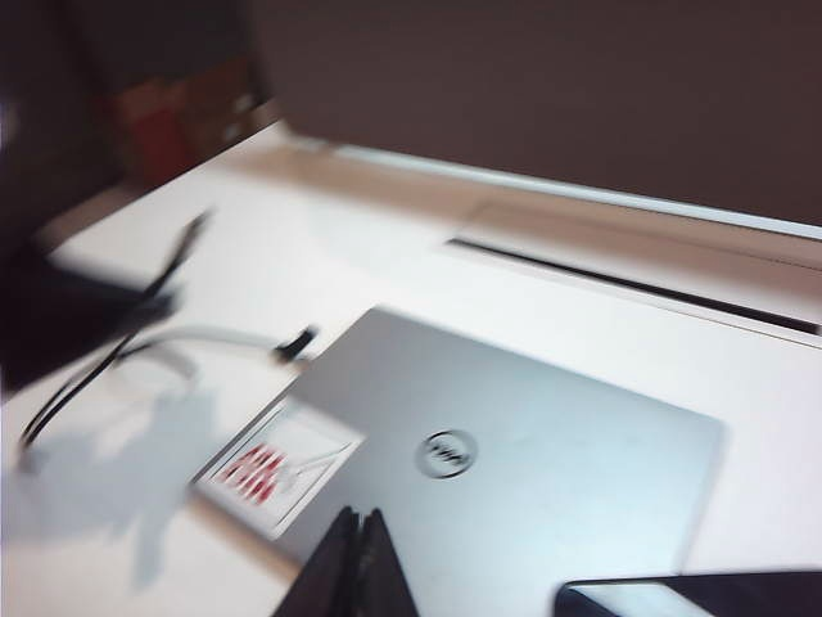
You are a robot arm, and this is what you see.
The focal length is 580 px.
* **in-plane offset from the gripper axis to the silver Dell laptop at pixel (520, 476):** 0.07 m to the right, then 0.22 m down
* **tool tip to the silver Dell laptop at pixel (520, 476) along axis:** 0.22 m
